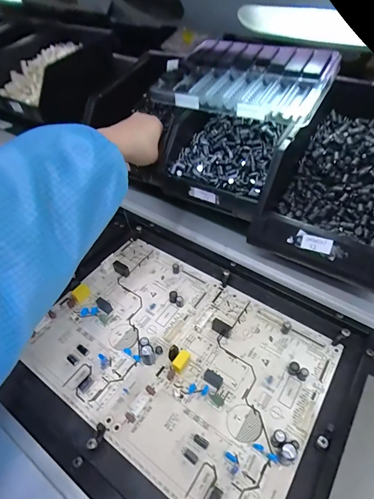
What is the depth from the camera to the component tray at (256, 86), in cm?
42.8
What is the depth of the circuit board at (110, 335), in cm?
35.0
